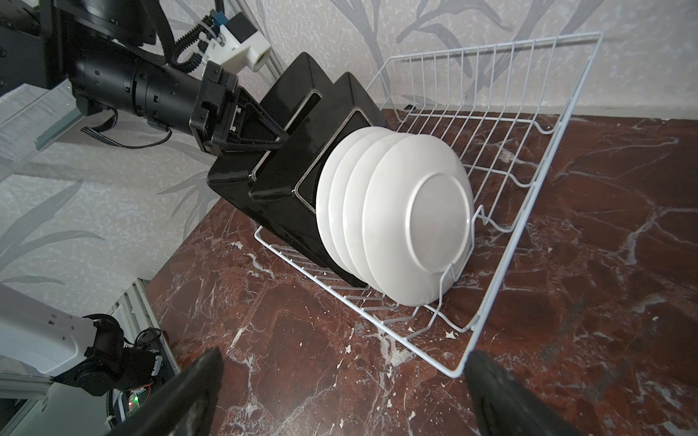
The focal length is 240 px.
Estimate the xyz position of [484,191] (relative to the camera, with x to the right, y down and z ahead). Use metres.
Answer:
(0.235, -0.043, 0.399)

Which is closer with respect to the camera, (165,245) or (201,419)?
(201,419)

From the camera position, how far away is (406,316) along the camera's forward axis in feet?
1.156

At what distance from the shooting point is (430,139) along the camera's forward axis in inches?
11.62

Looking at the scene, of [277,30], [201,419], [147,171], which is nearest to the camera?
[201,419]

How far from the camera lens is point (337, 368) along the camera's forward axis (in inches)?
13.98

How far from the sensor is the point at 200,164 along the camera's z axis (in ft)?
2.468

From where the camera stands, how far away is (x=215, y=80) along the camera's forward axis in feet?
0.795

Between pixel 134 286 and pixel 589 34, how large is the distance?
3.554 ft

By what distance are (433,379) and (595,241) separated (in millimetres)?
258

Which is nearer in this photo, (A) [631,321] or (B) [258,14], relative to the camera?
(A) [631,321]

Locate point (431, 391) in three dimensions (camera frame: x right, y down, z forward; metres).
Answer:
(0.111, 0.194, 0.296)

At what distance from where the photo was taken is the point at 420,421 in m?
0.286

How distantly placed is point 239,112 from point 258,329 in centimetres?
34.7

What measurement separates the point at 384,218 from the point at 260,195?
0.474 ft

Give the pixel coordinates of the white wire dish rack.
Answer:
(529, 181)

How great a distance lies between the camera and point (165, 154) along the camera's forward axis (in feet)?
2.235

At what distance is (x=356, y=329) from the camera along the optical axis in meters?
0.373
